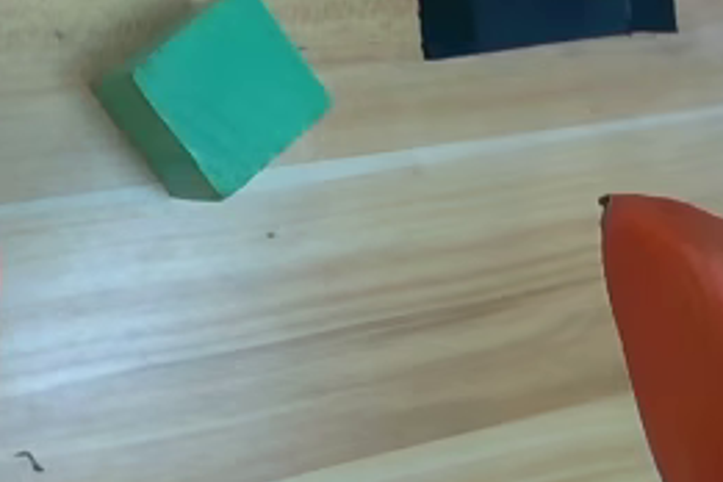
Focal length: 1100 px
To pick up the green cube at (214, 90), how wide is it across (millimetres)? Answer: 52 millimetres.
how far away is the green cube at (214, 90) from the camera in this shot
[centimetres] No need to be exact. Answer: 27 centimetres.
